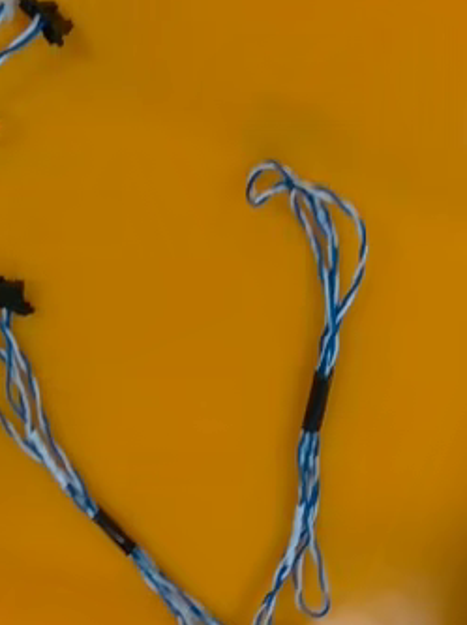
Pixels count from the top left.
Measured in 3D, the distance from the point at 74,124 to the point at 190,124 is 3.2 centimetres.
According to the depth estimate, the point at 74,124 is 20.4 centimetres from the camera.
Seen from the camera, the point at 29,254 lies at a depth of 21.2 centimetres.
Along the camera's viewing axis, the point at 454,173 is 21.0 centimetres out.
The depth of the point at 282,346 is 22.1 centimetres.
